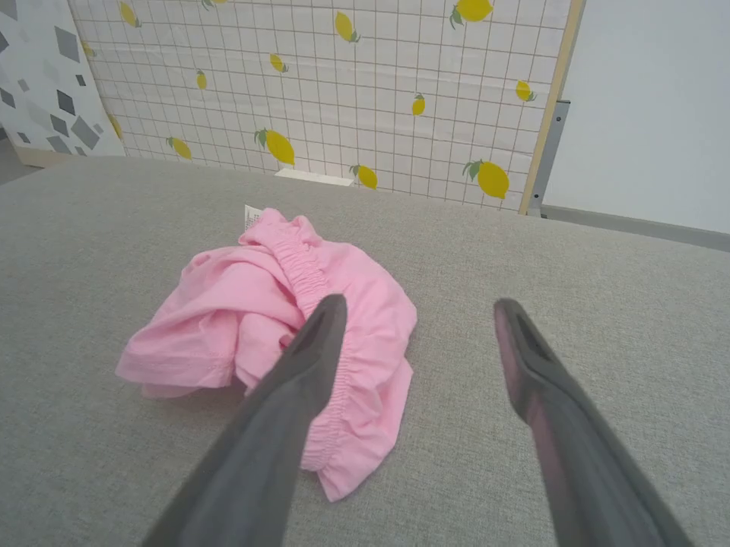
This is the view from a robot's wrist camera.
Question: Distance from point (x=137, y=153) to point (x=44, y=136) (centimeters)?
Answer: It comes to 41.0 centimeters.

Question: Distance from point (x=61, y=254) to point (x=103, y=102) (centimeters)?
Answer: It comes to 108.6 centimeters.

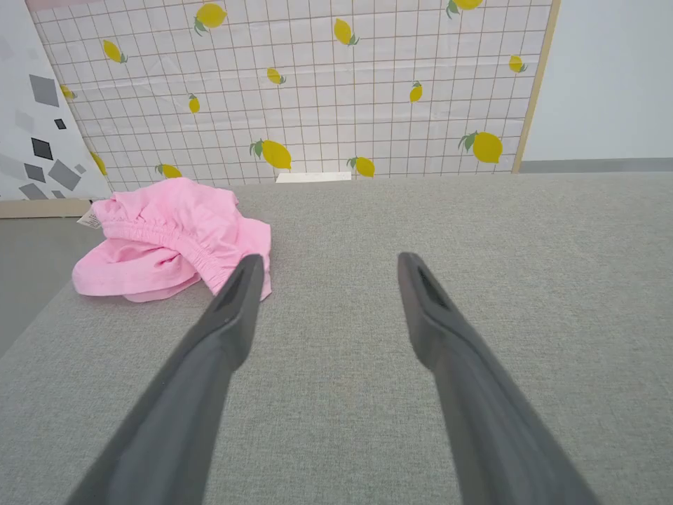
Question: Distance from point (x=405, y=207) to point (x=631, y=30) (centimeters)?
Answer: It comes to 104.0 centimeters.

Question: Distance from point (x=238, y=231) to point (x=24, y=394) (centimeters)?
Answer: It comes to 22.1 centimeters.

